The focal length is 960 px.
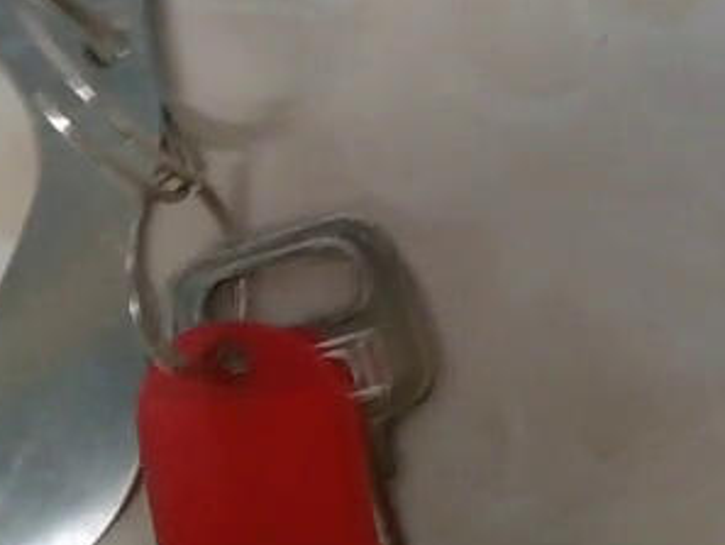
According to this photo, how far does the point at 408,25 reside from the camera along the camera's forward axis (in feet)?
0.29

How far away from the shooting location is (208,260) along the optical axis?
94mm

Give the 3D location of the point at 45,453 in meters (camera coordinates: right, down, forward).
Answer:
(-0.032, 0.018, 0.099)

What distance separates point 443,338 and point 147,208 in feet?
0.10

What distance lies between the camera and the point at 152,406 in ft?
0.30

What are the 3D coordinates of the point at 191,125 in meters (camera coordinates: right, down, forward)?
(-0.016, -0.014, 0.093)

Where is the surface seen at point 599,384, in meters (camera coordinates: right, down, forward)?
(0.022, 0.011, 0.089)

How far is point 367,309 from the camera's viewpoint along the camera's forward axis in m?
0.09

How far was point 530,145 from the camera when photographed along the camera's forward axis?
8.9 cm

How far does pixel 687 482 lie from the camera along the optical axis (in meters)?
0.09

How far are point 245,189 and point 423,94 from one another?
0.02 m

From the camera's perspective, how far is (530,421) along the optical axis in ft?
0.30

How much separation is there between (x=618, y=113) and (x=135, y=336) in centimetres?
5.1

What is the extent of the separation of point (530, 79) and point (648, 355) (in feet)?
0.09

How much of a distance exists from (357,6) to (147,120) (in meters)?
0.02

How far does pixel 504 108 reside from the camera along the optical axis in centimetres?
8.9

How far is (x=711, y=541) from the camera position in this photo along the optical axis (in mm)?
89
